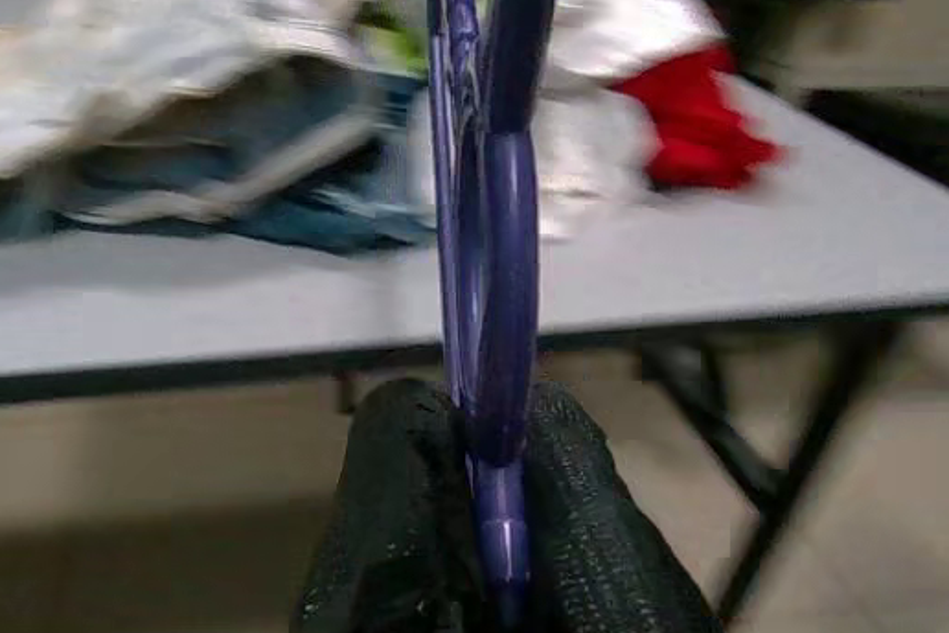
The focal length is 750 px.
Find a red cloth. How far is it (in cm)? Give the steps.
Pixel: (707, 144)
Endpoints: (664, 63), (726, 188)
Size in the image = sqrt((726 - 664)**2 + (188 - 63)**2) = 140 px
True size ~ 8.6 cm
Distance = focal length * true size / size in the image = 750 * 8.6 / 140 = 46.1 cm
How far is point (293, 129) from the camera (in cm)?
36.7
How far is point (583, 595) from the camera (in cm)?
5.9
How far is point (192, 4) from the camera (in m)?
0.366
